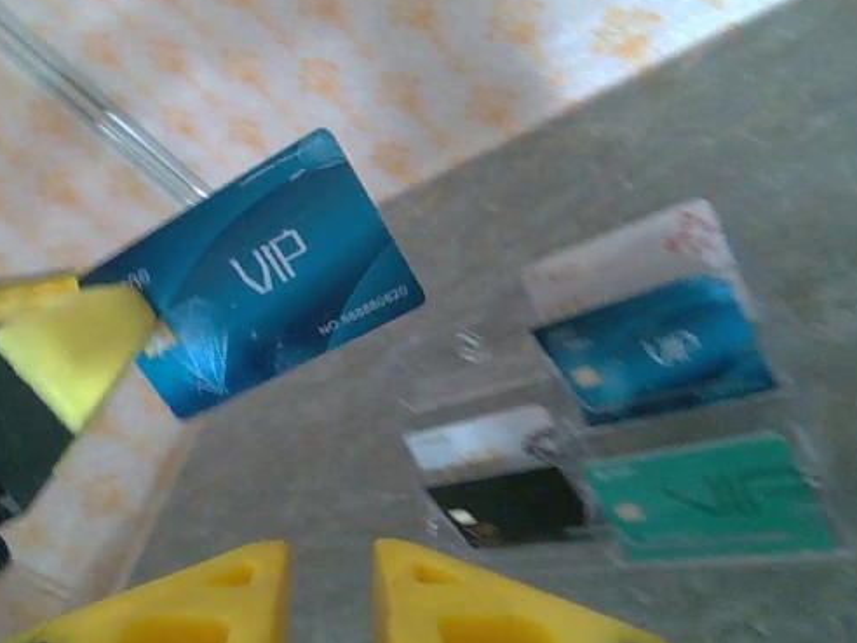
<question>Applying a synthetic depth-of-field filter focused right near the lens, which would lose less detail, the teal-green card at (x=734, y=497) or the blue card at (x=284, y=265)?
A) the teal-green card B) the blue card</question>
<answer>B</answer>
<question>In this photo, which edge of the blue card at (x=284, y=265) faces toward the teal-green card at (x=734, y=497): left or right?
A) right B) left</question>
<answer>A</answer>
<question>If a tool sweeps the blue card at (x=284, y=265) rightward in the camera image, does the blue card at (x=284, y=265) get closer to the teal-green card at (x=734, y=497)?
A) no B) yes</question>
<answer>B</answer>
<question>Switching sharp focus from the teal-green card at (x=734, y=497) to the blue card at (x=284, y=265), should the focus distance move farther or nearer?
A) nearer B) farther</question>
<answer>A</answer>
